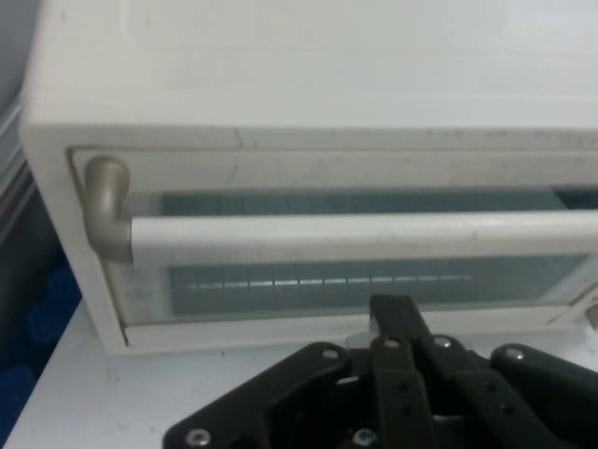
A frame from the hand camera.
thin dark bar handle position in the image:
not visible
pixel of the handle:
(x=355, y=237)
